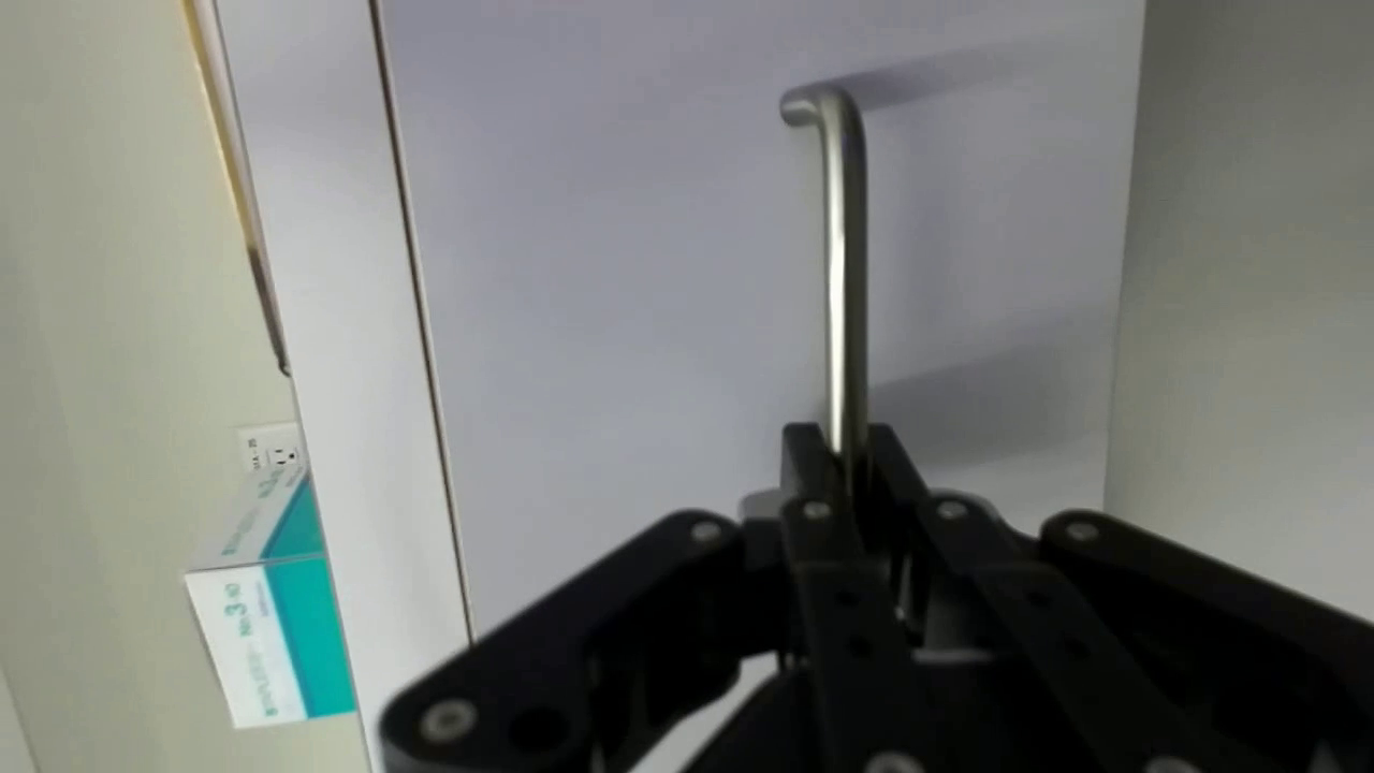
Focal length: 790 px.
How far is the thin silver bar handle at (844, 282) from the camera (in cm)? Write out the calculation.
True size ≈ 7.3 cm
Endpoints: (816, 85), (867, 435)
Apparent size = √((867 - 816)² + (435 - 85)²) = 354 px
Distance = focal length × true size / apparent size = 790 × 7.3 / 354 = 16.3 cm
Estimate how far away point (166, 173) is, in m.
0.732
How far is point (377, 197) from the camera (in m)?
0.216
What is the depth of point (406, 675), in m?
0.255
